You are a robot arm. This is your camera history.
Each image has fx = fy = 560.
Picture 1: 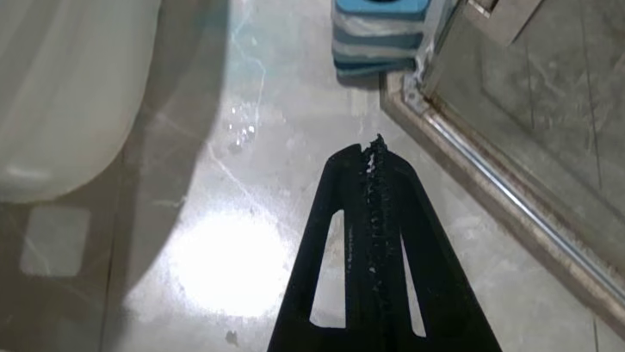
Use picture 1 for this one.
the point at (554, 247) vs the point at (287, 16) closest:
The point at (554, 247)
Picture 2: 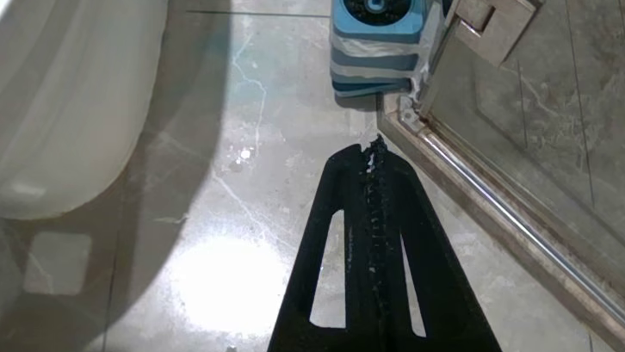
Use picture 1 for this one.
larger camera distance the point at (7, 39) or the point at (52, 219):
The point at (52, 219)
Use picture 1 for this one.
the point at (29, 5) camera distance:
34.4 cm
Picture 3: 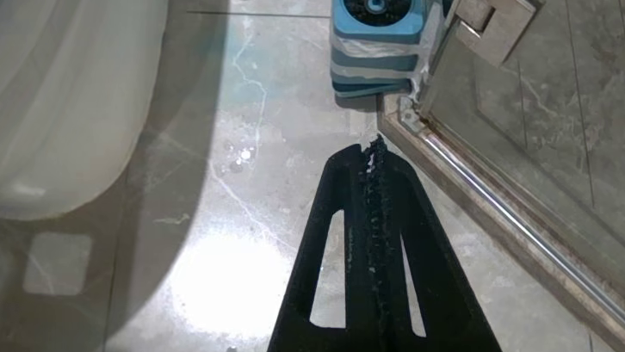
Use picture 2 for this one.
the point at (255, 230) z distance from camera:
69.1 cm
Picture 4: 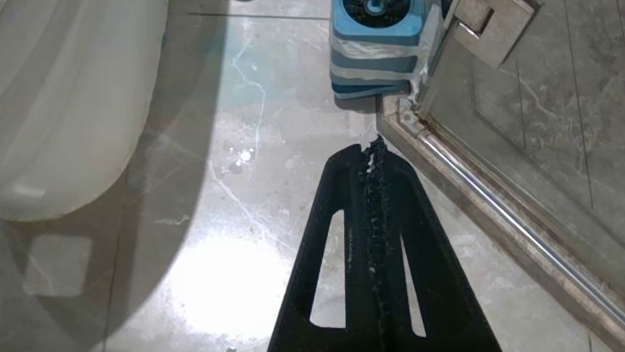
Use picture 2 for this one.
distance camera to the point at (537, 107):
51.0 cm
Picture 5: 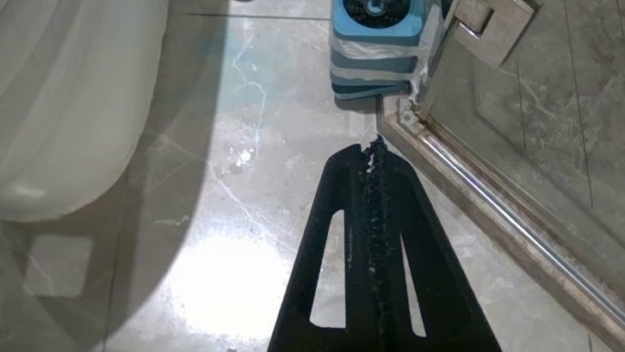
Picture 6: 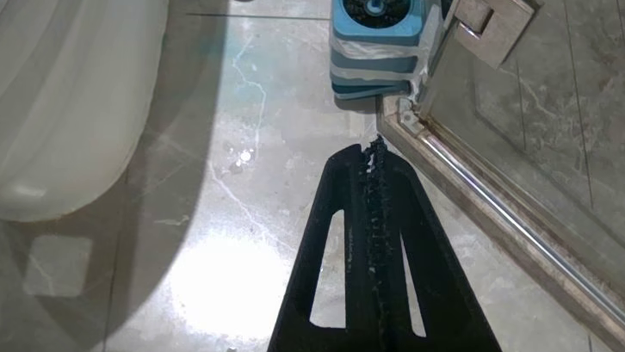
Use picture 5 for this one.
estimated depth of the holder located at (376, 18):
63.0 cm
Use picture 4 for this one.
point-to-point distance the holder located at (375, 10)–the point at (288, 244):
28.8 cm
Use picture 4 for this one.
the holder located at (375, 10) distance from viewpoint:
62.5 cm
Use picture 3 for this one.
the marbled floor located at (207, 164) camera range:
72.4 cm
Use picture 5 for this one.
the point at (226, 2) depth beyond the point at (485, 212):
14.4 cm
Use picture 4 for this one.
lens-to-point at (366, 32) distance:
61.5 cm
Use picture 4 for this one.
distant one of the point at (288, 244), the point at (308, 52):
The point at (308, 52)
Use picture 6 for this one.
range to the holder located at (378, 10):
63.2 cm
